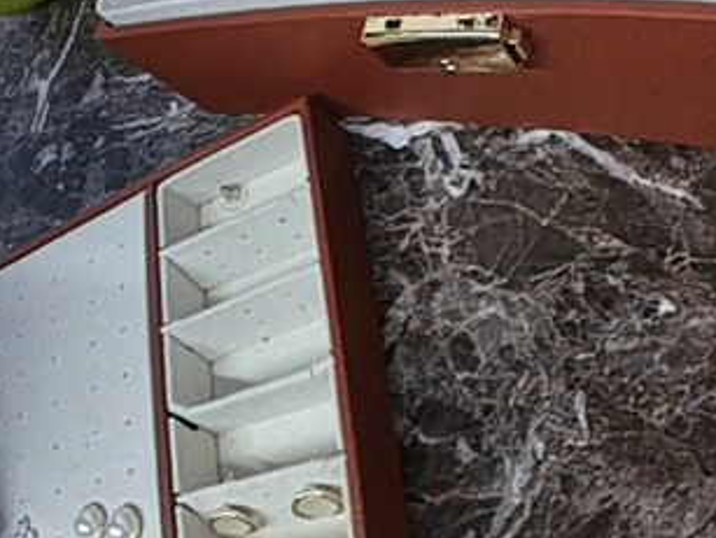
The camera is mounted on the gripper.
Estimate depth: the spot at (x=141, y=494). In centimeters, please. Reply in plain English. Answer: The spot at (x=141, y=494) sits 20.8 centimetres from the camera.
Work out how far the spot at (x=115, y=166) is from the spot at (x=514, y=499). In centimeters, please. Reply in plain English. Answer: The distance separating the spot at (x=115, y=166) and the spot at (x=514, y=499) is roughly 19.5 centimetres.
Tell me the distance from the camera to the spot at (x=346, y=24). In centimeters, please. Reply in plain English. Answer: The spot at (x=346, y=24) has a depth from the camera of 18.1 centimetres.
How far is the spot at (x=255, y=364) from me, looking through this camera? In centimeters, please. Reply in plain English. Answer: The spot at (x=255, y=364) is at a depth of 22.6 centimetres.
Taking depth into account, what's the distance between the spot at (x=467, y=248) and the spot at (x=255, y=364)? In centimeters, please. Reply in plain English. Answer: The spot at (x=467, y=248) and the spot at (x=255, y=364) are 6.9 centimetres apart.
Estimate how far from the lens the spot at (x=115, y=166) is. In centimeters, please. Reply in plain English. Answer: The camera sees the spot at (x=115, y=166) at a depth of 29.4 centimetres.
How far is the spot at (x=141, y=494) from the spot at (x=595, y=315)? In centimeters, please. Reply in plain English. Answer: The spot at (x=595, y=315) lies at a distance from the spot at (x=141, y=494) of about 12.9 centimetres.
